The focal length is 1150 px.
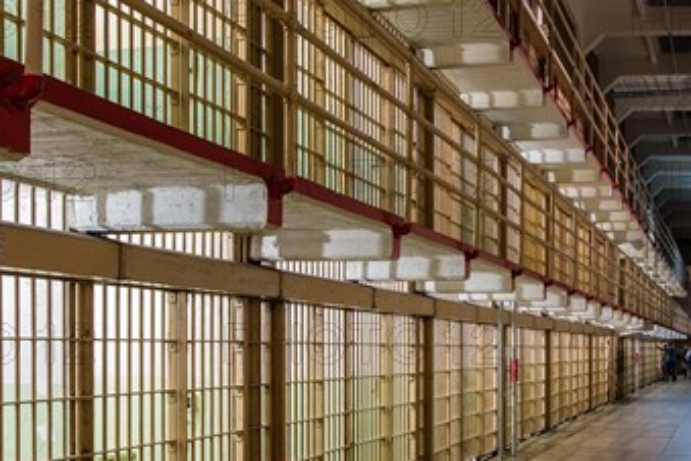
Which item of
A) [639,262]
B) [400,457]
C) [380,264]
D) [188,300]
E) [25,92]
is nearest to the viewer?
[25,92]

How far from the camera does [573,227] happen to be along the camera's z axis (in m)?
20.5

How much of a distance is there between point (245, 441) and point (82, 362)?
2.14 metres

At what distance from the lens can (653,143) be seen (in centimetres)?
3710

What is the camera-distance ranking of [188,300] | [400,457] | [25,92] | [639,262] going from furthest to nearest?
[639,262], [400,457], [188,300], [25,92]

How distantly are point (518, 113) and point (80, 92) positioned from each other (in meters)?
10.4

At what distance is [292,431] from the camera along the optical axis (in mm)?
9622

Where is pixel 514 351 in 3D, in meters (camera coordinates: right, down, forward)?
(2.55, 1.83, 17.18)

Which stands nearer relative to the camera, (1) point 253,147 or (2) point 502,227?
(1) point 253,147

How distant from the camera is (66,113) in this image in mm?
4409

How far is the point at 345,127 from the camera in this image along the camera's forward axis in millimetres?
7353

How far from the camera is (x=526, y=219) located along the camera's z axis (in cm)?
1681

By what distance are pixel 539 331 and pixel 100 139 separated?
16491 millimetres

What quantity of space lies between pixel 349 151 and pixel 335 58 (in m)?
3.24

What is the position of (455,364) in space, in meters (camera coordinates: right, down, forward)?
(1.44, 1.75, 14.99)

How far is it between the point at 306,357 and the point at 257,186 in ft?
12.3

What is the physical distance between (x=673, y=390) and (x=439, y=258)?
2972 cm

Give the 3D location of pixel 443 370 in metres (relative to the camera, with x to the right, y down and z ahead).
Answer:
(1.24, 1.77, 14.47)

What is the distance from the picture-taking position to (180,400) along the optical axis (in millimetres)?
7439

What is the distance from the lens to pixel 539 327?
62.5 feet

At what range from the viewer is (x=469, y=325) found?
15.9 m

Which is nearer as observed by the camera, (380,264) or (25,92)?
(25,92)

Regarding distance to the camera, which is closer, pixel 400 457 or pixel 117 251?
pixel 117 251
